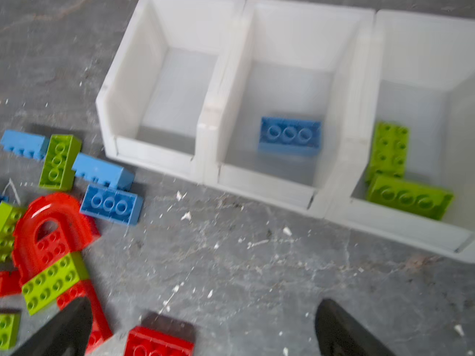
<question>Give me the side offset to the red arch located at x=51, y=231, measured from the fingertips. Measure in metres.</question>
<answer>left: 0.187</answer>
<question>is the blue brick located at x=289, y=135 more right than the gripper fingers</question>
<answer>Yes</answer>
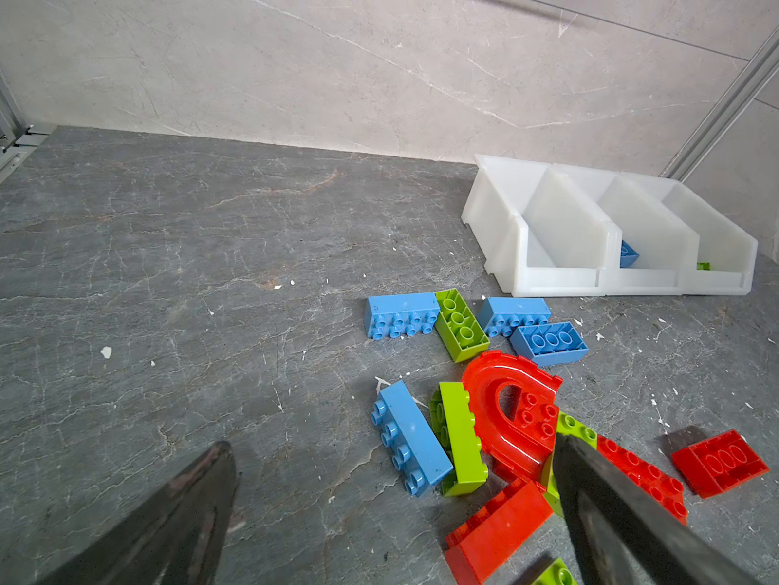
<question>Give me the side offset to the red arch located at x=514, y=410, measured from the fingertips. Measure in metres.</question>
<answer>right: 0.094</answer>
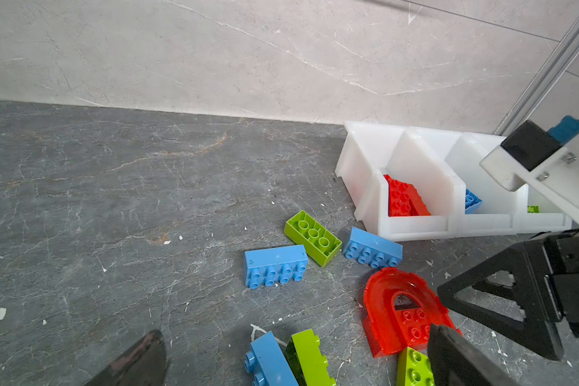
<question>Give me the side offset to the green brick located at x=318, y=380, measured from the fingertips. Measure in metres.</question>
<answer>right: 0.015</answer>
